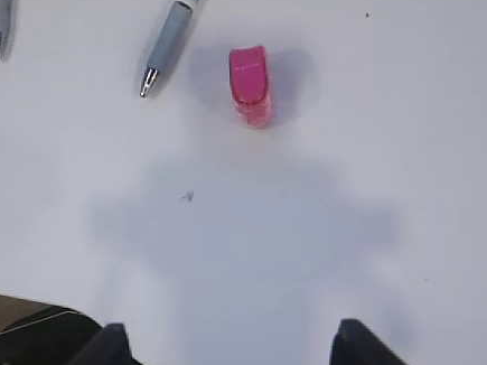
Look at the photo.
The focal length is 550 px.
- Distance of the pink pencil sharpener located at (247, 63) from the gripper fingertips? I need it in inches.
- About 7.4 in straight-line.
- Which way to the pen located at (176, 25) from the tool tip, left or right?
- Looks like left.
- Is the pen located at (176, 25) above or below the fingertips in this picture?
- In the picture, the pen located at (176, 25) is above the fingertips.
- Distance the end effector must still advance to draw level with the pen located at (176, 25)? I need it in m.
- About 0.226 m along the axis.
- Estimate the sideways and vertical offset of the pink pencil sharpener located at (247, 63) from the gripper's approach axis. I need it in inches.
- You'd move 0.6 in right and 1.2 in up.
